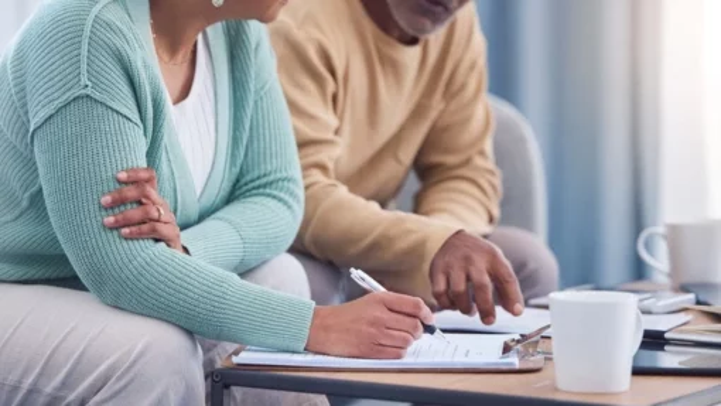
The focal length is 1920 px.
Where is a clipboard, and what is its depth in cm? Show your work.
Location: (522, 364)
Edge pixels: (222, 367), (544, 364)
Span in the image = √((544 - 222)² + (367 - 364)²) = 322 px
Real span ≈ 31.6 cm
Depth = focal length · real span / span in the image = 1920 · 31.6 / 322 = 188.4 cm
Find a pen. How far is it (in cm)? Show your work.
Location: (379, 287)
Edge pixels: (351, 269), (450, 341)
Span in the image = √((450 - 351)² + (341 - 269)²) = 122 px
Real span ≈ 12.6 cm
Depth = focal length · real span / span in the image = 1920 · 12.6 / 122 = 198.3 cm
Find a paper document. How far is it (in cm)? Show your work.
Location: (414, 357)
Edge pixels: (233, 362), (516, 357)
Span in the image = √((516 - 233)² + (362 - 357)²) = 283 px
Real span ≈ 27.9 cm
Depth = focal length · real span / span in the image = 1920 · 27.9 / 283 = 189.3 cm
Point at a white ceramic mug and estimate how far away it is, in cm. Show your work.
Location: (594, 340)
Edge pixels: (591, 392), (597, 292)
Span in the image = √((597 - 591)² + (392 - 292)²) = 100 px
Real span ≈ 9.0 cm
Depth = focal length · real span / span in the image = 1920 · 9.0 / 100 = 172.8 cm
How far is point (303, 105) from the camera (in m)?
2.601
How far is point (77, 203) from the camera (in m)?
1.931
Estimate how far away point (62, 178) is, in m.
1.934
